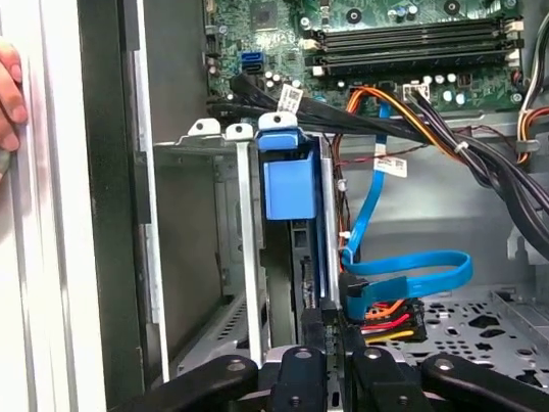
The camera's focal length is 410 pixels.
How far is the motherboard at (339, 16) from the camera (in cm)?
32.0
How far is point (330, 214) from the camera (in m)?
0.193
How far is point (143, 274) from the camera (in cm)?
17.8
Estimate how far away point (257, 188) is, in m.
0.195
